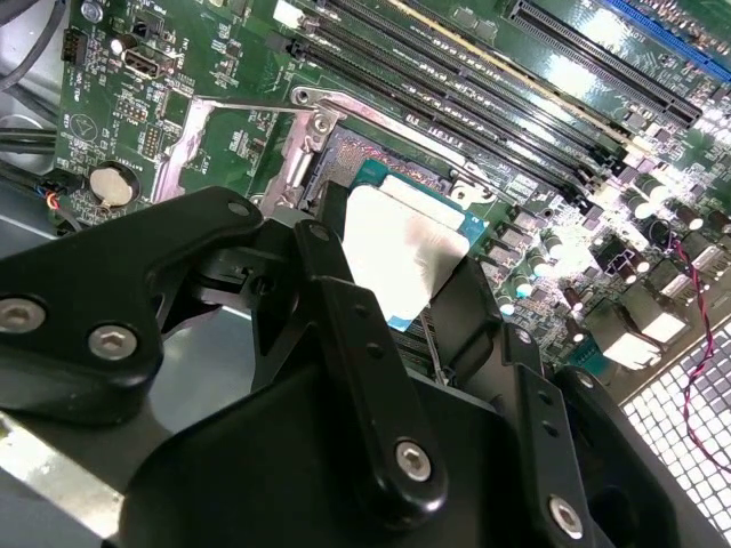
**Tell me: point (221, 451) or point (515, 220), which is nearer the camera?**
point (221, 451)

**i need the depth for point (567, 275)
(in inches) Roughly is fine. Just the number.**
9

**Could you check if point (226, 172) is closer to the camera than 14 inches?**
Yes.

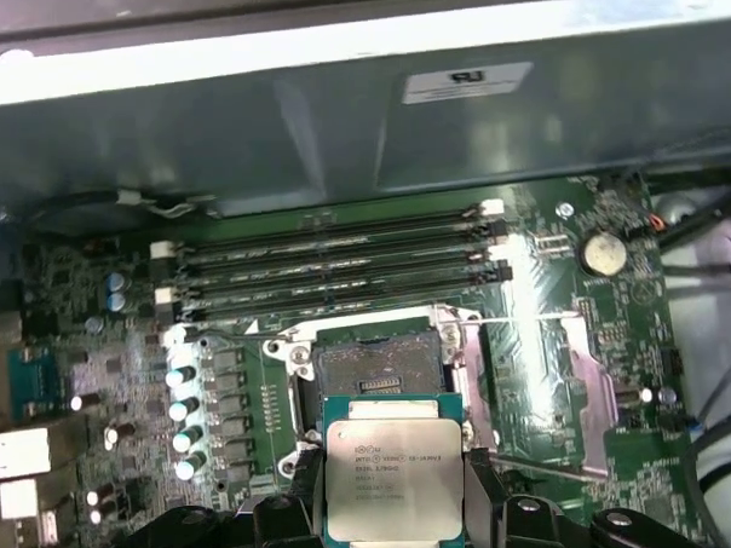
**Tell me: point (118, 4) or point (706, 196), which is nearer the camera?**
point (118, 4)

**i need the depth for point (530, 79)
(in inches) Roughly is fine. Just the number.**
5

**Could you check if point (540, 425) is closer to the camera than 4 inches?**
No.

